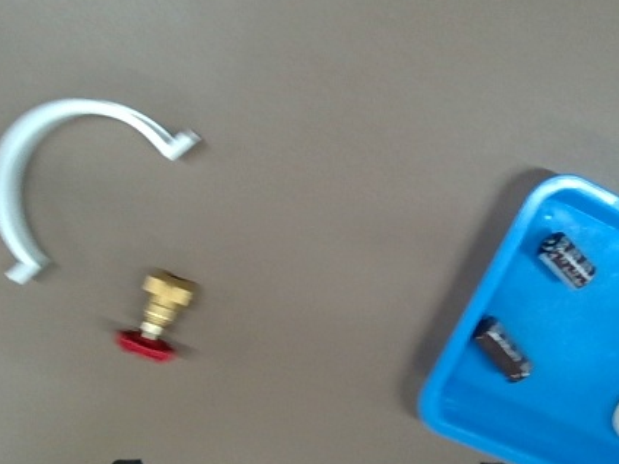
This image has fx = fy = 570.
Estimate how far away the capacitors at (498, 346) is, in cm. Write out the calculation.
True span ≈ 6.6 cm
Edge pixels: (479, 324), (526, 377)
Span in pixels = √((526 − 479)² + (377 − 324)²) = 71 px
Distance = focal length × true span / span in pixels = 570 × 6.6 / 71 = 53.0 cm
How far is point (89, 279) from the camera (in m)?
0.51
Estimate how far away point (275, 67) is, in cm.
46.4
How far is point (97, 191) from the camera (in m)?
0.48
